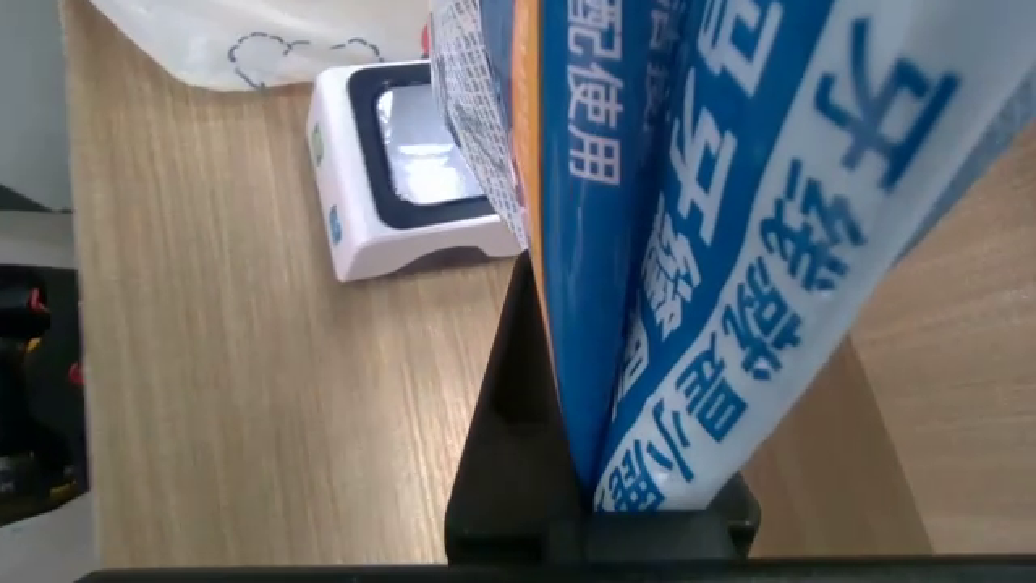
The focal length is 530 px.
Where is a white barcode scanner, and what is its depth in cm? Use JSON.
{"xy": [411, 221], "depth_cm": 23.7}
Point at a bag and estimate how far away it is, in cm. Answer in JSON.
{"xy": [235, 46], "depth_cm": 25.9}
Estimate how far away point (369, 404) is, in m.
0.26
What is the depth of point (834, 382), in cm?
38.5
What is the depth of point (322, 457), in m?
0.24
